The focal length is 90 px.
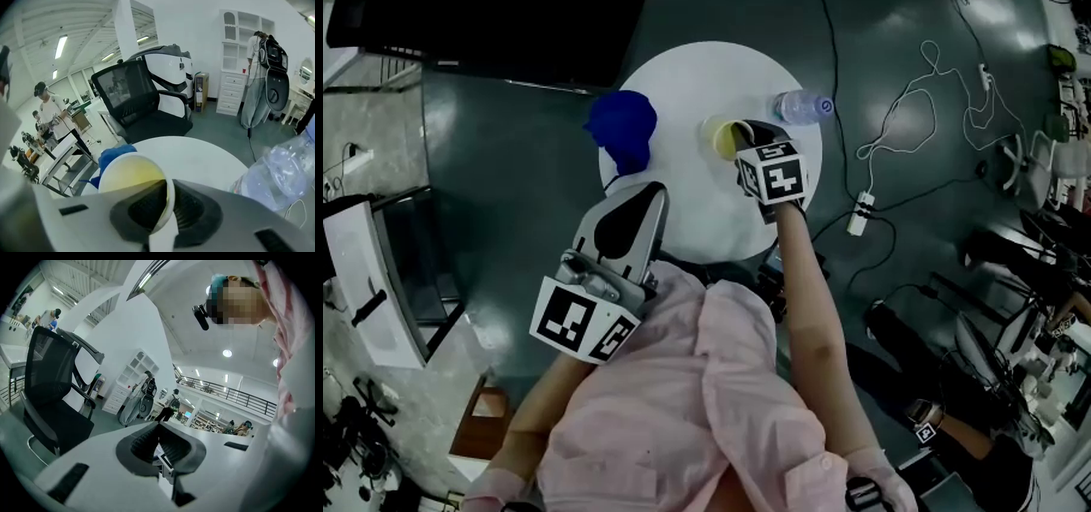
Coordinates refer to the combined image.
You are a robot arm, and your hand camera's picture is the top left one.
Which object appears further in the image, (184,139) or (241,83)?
(241,83)

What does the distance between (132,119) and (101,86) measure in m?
0.375

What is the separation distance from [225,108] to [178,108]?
987 millimetres

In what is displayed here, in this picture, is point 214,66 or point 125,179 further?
point 214,66

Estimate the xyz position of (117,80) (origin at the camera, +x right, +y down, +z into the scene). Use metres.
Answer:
(-0.328, -0.374, 0.680)

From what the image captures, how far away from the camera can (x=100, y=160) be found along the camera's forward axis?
0.228m

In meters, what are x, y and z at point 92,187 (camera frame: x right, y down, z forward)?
(-0.205, 0.177, 0.207)

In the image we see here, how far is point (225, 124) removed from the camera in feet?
3.785

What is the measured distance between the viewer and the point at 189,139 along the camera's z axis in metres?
0.274

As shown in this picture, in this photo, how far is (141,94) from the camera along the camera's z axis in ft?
2.555

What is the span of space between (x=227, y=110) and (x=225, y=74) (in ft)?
2.035

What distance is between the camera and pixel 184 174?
0.190 m

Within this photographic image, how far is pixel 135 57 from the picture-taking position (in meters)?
0.806

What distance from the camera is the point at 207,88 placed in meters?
1.516

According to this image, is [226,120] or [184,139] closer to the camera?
[184,139]

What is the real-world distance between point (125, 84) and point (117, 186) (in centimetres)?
76.9

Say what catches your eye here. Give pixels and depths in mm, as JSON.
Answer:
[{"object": "yellow cup", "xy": [132, 179], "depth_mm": 121}]

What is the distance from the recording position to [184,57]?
120.1 cm
